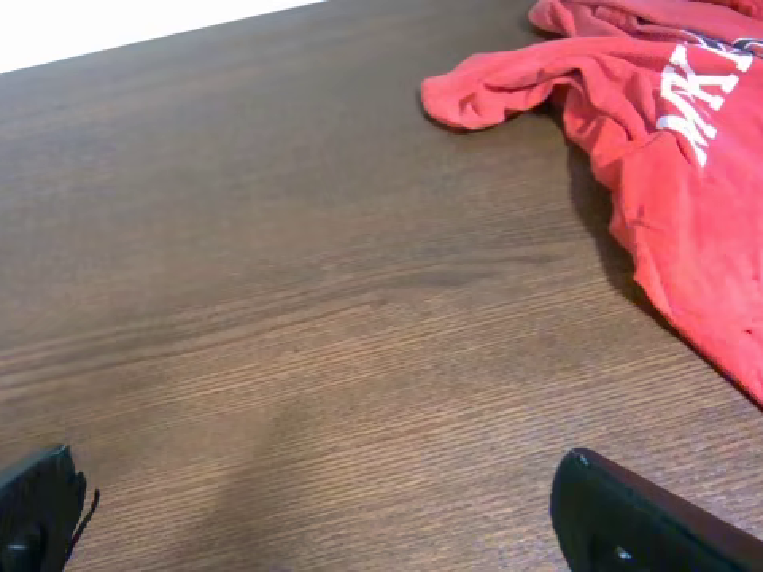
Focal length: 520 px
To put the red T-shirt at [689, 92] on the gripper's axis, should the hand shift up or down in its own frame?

up

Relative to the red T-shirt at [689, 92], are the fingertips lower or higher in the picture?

lower

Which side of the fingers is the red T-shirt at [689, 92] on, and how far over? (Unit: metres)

right: 0.226 m

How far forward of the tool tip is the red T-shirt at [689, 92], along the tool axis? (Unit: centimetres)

around 26.1 cm

